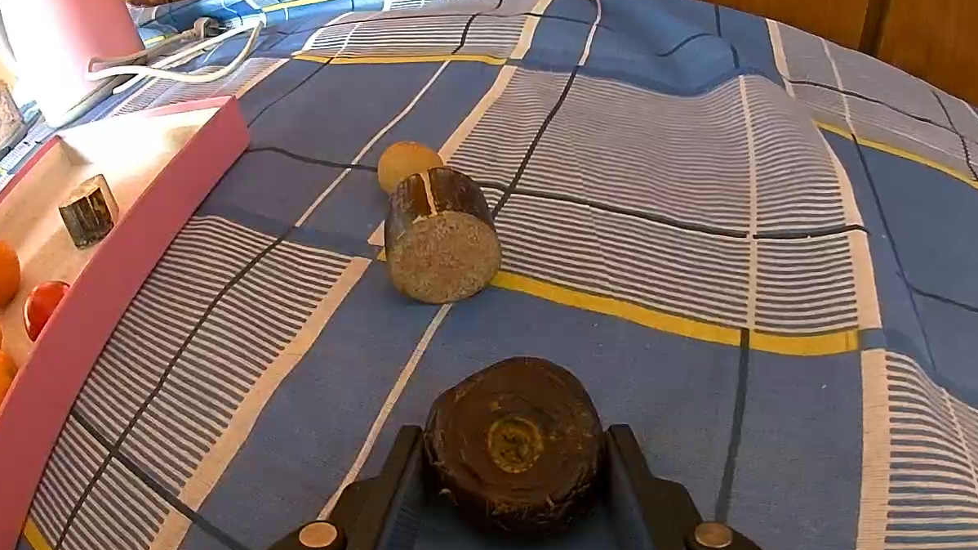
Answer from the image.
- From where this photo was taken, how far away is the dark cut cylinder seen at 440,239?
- 14.0 cm.
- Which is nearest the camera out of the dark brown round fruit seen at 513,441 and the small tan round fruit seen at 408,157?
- The dark brown round fruit.
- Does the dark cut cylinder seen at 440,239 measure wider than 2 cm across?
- Yes.
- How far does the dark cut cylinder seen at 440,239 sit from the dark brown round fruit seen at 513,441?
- 6.2 cm.
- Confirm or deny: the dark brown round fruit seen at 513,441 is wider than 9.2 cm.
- No.
